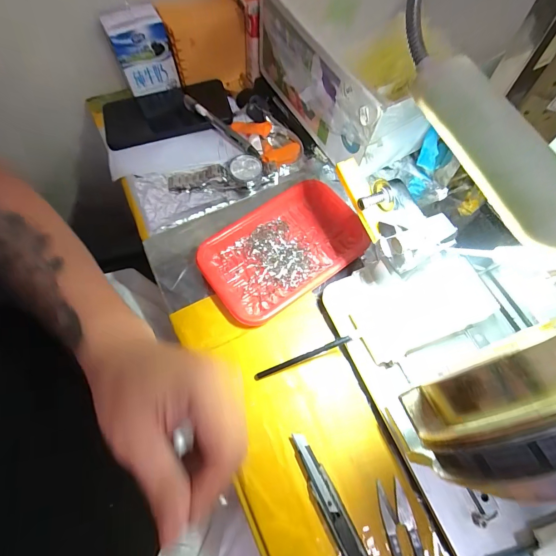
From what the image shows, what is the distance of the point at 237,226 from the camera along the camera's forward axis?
346 mm

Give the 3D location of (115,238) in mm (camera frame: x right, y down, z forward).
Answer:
(-264, -64, 532)

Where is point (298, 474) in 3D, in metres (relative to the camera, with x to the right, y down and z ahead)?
(0.017, 0.159, 0.263)

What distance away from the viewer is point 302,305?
323 millimetres

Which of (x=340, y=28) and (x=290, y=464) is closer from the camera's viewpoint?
(x=290, y=464)

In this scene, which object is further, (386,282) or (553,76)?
(553,76)

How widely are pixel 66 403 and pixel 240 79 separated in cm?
48.7

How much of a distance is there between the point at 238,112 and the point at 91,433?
0.42m

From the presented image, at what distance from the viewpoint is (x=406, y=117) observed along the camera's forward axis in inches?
12.37

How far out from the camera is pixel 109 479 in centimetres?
25.7

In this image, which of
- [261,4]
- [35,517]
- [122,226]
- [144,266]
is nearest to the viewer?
[35,517]

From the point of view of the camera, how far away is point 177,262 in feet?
1.14

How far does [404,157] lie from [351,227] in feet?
0.42

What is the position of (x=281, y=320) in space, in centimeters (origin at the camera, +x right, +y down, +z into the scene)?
(0.3, 4.2, 32.1)

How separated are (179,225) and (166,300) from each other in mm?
97

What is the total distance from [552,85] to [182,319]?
17.88 inches

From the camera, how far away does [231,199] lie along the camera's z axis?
0.40 metres

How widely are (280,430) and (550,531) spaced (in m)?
0.20

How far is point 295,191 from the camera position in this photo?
1.219 feet

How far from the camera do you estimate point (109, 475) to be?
257 mm

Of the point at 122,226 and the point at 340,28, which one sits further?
the point at 122,226

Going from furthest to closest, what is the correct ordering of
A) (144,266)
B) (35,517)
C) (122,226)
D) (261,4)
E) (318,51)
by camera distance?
1. (122,226)
2. (144,266)
3. (261,4)
4. (318,51)
5. (35,517)

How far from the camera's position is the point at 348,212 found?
362mm
